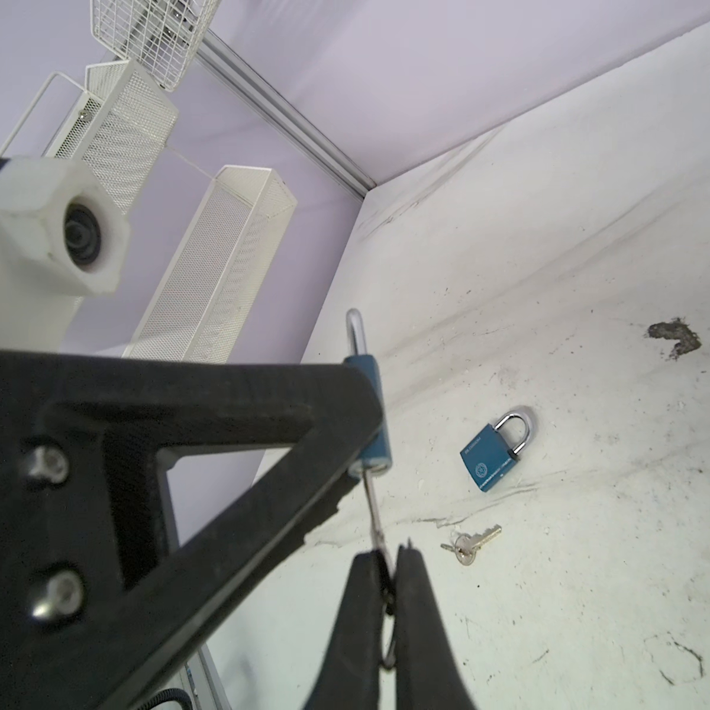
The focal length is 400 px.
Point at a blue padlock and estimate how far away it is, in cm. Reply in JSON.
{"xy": [487, 454], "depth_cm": 31.2}
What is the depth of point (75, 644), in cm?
6.1
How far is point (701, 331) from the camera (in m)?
0.249
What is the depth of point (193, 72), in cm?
60.5
